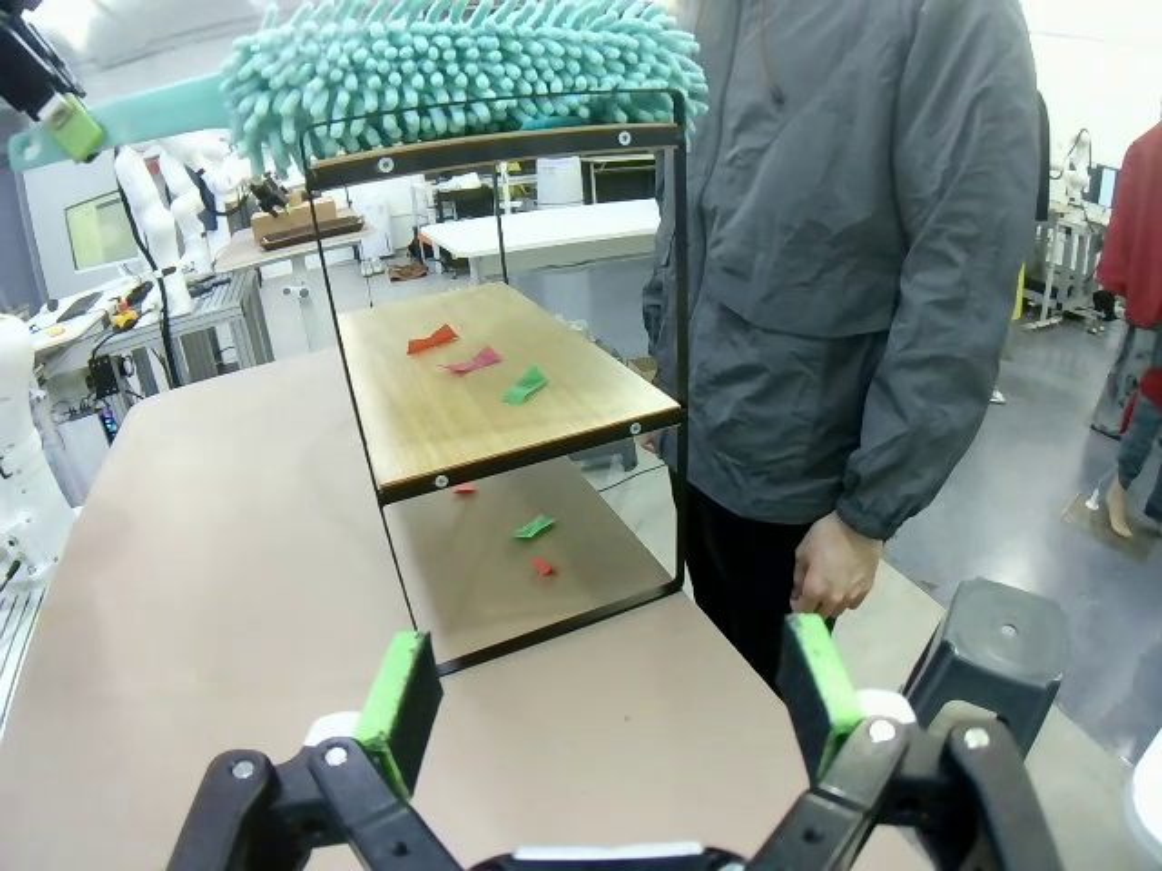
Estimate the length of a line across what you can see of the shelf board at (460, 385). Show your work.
Actual size ≈ 20.0 cm
Edges: (357, 411), (600, 350)
Apparent size = √((600 − 357)² + (411 − 350)²) = 251 px
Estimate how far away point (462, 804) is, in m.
0.354
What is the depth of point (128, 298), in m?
2.200
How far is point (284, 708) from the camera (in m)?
0.418
